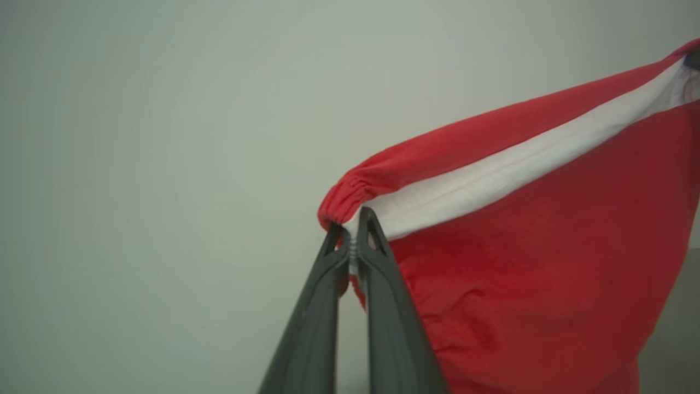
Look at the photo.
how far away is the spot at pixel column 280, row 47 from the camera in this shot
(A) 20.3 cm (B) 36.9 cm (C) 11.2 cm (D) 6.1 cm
B
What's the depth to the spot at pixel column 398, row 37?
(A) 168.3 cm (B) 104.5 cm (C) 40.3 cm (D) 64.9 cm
C
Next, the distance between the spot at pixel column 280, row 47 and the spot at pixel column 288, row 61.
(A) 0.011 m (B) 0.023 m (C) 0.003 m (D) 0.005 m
B
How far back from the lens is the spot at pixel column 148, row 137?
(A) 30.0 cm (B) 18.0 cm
A
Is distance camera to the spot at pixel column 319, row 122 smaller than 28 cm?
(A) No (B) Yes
A
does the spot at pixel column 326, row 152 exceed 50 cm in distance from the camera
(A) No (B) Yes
A
